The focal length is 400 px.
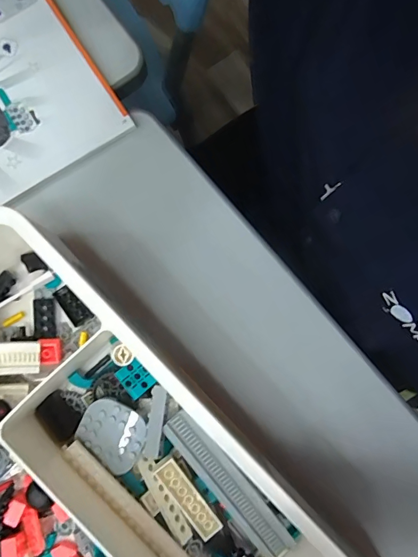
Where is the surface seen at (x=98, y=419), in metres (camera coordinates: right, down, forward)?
(-0.078, 0.100, 0.286)

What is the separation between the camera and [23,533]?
0.294m

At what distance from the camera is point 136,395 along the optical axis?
287mm

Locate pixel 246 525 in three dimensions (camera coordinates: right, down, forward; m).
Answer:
(0.027, 0.182, 0.298)

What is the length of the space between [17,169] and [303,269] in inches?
10.98

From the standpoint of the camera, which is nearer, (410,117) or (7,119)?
(410,117)

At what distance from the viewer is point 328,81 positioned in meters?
0.250

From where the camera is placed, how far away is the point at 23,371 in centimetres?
29.5

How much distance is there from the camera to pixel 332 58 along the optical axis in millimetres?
246

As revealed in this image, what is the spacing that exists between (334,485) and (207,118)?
1022mm

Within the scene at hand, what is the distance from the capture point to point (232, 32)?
1.036 meters

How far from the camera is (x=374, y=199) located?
0.792 ft

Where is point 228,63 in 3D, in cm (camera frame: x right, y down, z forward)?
(5.2, -57.8, 108.2)

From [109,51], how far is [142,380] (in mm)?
280

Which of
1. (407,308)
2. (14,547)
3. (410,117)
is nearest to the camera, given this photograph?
(410,117)

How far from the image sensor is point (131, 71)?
0.360 meters

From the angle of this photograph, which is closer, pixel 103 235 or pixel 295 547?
pixel 295 547

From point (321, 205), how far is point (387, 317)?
3.51 inches

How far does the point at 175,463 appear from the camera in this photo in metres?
0.286

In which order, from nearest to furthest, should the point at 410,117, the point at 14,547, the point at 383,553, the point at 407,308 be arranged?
1. the point at 410,117
2. the point at 407,308
3. the point at 14,547
4. the point at 383,553

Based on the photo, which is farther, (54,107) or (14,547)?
(54,107)

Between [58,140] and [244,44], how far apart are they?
919 millimetres

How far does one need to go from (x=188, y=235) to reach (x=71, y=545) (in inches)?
10.14
